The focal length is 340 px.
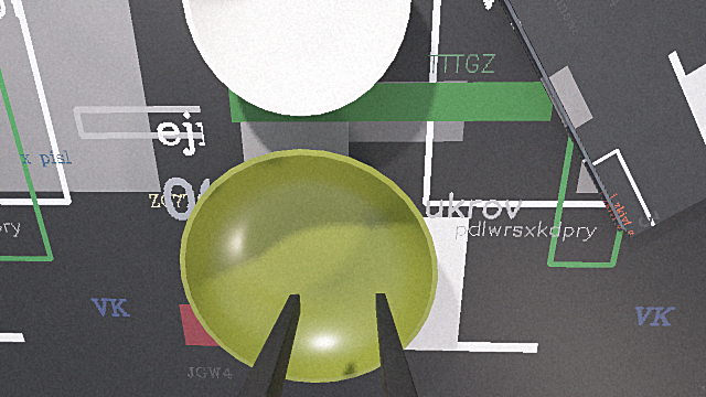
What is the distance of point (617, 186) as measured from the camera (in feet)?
0.659

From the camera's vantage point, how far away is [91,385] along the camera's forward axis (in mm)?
272

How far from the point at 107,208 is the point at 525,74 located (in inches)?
11.00

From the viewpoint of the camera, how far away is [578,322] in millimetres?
240

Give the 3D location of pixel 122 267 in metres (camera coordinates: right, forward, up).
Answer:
(-0.164, 0.241, -0.049)

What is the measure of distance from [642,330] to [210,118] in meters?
0.328

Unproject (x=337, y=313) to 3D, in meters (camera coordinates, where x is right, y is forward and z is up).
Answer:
(-0.011, 0.235, -0.080)

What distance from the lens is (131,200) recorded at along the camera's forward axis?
226mm

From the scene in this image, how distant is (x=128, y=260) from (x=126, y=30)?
0.151m

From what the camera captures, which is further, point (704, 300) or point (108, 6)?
point (704, 300)

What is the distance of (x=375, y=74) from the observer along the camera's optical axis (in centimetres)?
16.9

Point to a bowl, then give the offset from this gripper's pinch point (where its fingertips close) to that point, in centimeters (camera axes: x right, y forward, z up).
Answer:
[311, 254], offset (-2.1, 7.2, 1.0)

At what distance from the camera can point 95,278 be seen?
9.61 inches

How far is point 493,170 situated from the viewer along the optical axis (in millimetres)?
212

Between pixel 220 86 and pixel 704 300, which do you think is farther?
pixel 704 300

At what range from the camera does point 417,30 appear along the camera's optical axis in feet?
0.627

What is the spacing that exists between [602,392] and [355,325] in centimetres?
19.8
